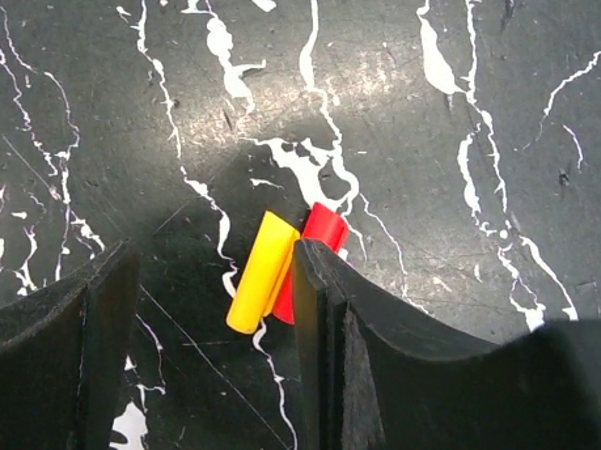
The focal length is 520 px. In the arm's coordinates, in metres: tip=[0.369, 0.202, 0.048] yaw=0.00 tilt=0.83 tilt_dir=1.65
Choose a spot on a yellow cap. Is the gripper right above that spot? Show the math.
Yellow cap: at (270, 258)
Going straight down, the gripper lands at: (226, 232)
Offset right in the picture ≈ 0.016 m
Offset up in the picture ≈ -0.008 m
Picture right, in the arm's axes = (cos(yaw), sin(yaw)) = (cos(0.00), sin(0.00)) = (1.000, 0.000)
Picture up, in the arm's axes = (-sin(yaw), cos(yaw)) = (0.000, 1.000)
Move = offset right * picture right + offset up * picture up = 0.016 * (1.000, 0.000) + (-0.008) * (0.000, 1.000) = (0.016, -0.008) m
Target = tip + move = (0.369, 0.202) + (0.016, -0.008) = (0.385, 0.194) m
Length of the move = sqrt(0.016^2 + (-0.008)^2) = 0.018 m
Lined up (within 0.02 m)? 0.018 < 0.02, so yes
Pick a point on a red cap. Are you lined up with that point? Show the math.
Red cap: at (325, 225)
Going straight down, the gripper lands at: (226, 232)
Offset right in the picture ≈ 0.034 m
Offset up in the picture ≈ 0.003 m
Picture right, in the arm's axes = (cos(yaw), sin(yaw)) = (cos(0.00), sin(0.00)) = (1.000, 0.000)
Picture up, in the arm's axes = (-sin(yaw), cos(yaw)) = (0.000, 1.000)
Move = offset right * picture right + offset up * picture up = 0.034 * (1.000, 0.000) + 0.003 * (0.000, 1.000) = (0.034, 0.003) m
Target = tip + move = (0.369, 0.202) + (0.034, 0.003) = (0.403, 0.205) m
Length of the move = sqrt(0.034^2 + 0.003^2) = 0.034 m
Lined up (within 0.02 m)? 0.034 >= 0.02, so no
